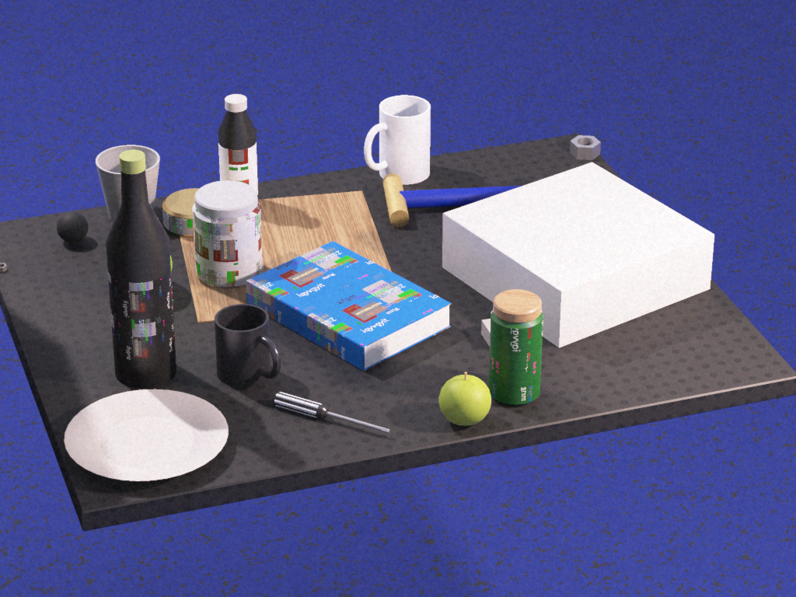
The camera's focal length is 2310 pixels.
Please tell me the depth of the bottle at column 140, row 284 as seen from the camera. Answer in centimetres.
Approx. 275 cm
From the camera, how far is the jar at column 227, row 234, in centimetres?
Approx. 299 cm
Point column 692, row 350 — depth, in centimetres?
Approx. 291 cm
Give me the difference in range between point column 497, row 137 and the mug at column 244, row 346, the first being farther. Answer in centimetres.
Approx. 218 cm
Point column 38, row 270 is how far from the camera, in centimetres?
Approx. 308 cm
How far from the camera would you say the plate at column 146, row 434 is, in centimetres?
Approx. 274 cm
